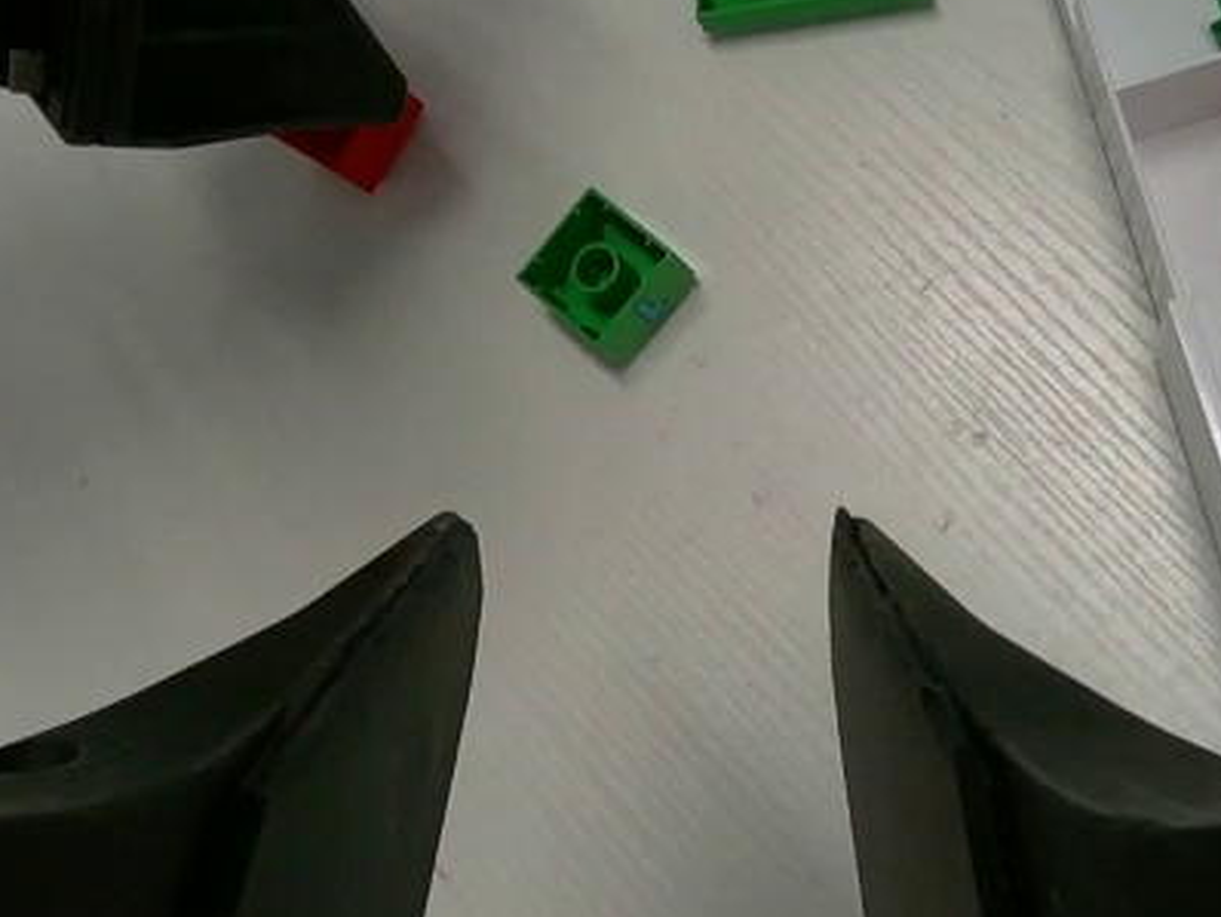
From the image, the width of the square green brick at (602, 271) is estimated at 3.7 cm.
